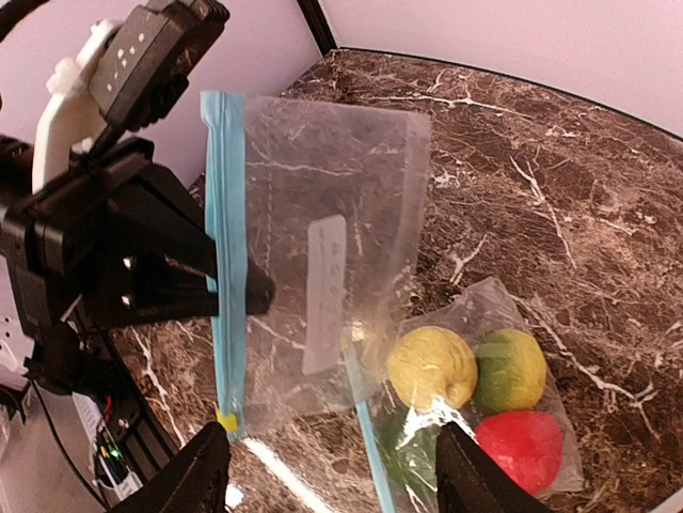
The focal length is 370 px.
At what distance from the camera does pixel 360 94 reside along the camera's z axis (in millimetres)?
580

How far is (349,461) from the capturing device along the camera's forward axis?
1.018 ft

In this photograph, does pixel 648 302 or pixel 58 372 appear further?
pixel 58 372

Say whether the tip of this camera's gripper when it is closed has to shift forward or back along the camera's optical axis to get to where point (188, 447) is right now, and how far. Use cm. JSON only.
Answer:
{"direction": "back", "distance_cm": 1.8}

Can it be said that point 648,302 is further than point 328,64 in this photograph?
No

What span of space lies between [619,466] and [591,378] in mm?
90

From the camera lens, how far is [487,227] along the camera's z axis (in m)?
0.382

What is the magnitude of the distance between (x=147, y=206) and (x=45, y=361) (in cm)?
36.6

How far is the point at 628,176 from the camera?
34.2cm

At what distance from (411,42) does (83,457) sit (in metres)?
0.891

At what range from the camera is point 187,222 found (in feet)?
0.463

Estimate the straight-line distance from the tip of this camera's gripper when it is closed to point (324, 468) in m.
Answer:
0.267

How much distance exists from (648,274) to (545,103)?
28.8 cm

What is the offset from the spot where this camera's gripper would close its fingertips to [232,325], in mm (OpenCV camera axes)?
(-44, -22, 61)

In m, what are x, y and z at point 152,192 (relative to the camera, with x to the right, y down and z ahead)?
(-0.077, -0.028, 0.143)

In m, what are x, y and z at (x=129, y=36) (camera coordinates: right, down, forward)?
(-0.064, -0.070, 0.089)

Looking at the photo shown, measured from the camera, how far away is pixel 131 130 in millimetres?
112

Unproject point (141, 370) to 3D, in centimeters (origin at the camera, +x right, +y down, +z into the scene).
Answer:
(-26.6, 15.7, 44.7)

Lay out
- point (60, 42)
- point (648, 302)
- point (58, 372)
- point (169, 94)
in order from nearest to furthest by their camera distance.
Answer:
point (169, 94), point (648, 302), point (58, 372), point (60, 42)

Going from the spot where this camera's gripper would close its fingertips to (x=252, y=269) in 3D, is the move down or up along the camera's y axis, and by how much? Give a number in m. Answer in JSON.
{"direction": "up", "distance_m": 0.047}

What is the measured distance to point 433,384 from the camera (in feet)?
0.839

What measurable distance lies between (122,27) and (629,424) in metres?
0.429

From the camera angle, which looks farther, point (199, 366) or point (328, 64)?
point (328, 64)

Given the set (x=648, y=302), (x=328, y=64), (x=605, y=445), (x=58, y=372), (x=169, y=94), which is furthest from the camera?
(x=328, y=64)

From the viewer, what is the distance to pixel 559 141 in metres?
0.401

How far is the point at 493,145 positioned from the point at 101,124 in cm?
44.6

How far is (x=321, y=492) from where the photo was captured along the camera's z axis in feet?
0.990
